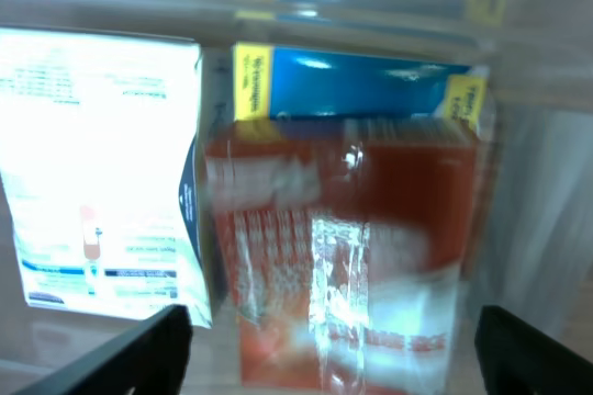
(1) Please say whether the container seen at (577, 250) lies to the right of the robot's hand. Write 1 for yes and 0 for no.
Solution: 1
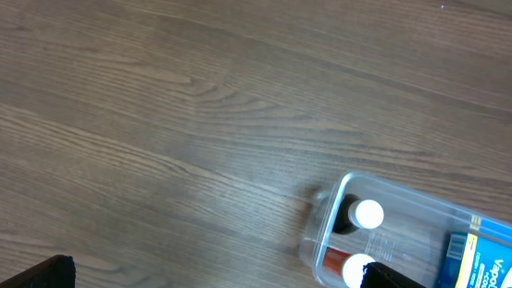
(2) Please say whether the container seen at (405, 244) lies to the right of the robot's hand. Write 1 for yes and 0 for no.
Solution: 1
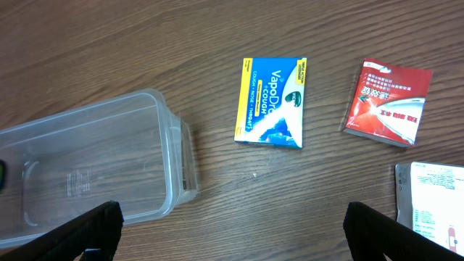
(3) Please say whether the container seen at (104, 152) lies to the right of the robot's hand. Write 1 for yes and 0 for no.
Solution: 0
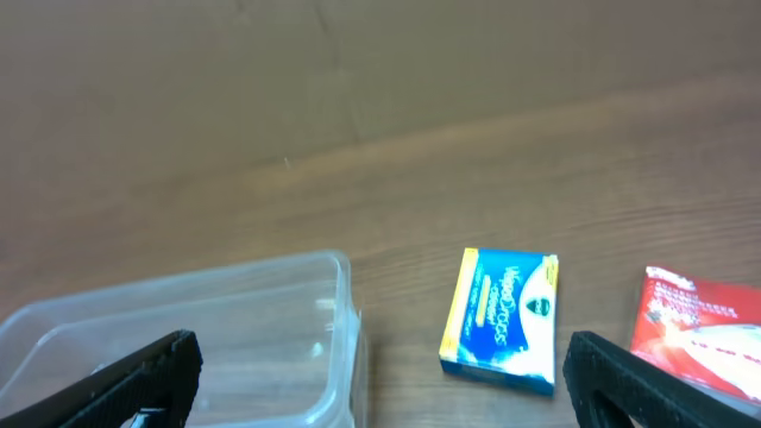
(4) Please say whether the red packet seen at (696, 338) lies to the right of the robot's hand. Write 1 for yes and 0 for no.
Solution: 1
